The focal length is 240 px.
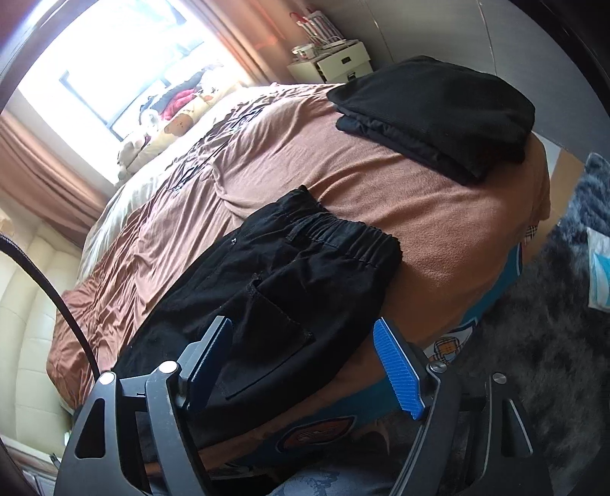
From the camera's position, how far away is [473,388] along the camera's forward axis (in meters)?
0.058

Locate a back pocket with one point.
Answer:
(267,336)

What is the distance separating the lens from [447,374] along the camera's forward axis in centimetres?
6.4

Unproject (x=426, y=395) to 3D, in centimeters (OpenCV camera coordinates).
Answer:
(3.8, 4.1, 5.8)

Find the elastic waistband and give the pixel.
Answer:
(343,237)

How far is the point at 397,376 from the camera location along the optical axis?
0.077m

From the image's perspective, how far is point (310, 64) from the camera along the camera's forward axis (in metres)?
1.099

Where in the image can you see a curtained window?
(114, 65)

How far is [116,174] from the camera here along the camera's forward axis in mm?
1289

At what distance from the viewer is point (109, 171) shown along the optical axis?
1.226m

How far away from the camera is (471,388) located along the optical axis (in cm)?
5.9

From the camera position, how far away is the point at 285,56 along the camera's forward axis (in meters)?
1.165
